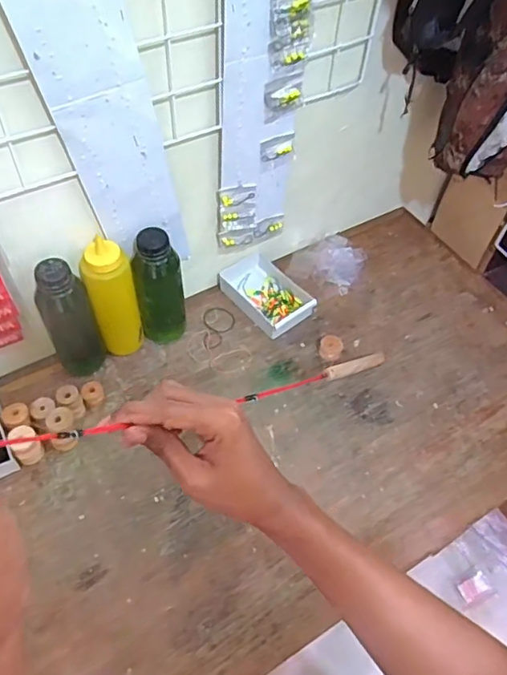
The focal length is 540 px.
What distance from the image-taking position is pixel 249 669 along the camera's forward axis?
22.40 inches

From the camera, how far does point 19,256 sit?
0.639 metres

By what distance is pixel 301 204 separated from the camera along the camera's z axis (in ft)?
2.786

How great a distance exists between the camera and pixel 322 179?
2.739ft

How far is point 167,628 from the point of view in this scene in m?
0.593

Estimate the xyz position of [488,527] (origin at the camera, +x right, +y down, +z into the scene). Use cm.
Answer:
(58.7, 47.3, 135.5)

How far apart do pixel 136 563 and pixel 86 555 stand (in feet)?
0.197

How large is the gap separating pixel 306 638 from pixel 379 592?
26.2 centimetres

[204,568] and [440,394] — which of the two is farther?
[440,394]

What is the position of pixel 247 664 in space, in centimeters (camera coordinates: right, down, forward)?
(-0.6, 34.5, 57.2)

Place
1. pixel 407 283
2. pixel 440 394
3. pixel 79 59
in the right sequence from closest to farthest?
pixel 79 59, pixel 440 394, pixel 407 283

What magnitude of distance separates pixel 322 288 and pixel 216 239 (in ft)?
0.633

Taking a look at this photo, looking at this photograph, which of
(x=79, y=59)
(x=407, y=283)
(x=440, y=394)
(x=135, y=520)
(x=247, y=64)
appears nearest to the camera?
(x=79, y=59)

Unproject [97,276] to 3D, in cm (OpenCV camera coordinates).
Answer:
(-19.1, -7.4, 66.7)

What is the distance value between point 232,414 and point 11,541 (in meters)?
0.153

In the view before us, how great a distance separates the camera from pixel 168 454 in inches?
14.61

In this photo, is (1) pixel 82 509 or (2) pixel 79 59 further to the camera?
(1) pixel 82 509

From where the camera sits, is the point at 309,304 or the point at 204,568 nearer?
the point at 204,568

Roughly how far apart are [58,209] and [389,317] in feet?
1.627

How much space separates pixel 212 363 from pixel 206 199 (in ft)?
0.754

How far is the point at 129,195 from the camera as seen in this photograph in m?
0.638

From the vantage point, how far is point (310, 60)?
0.631 meters

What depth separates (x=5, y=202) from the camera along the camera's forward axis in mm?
583
